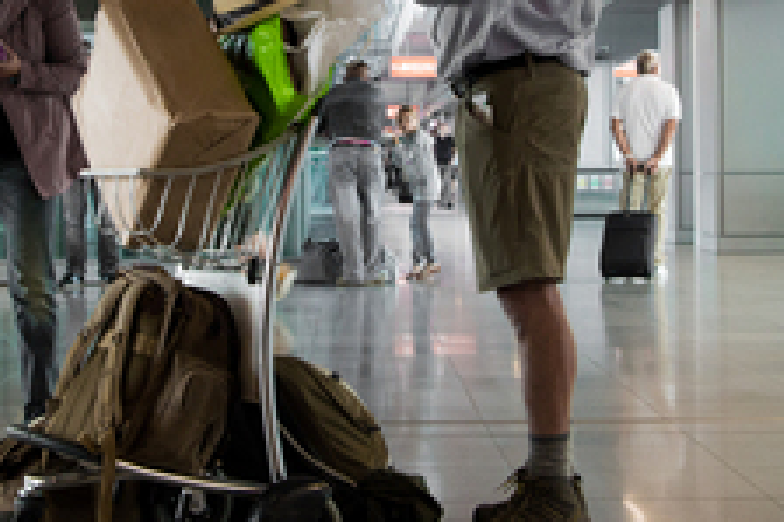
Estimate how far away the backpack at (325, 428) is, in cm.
276.2
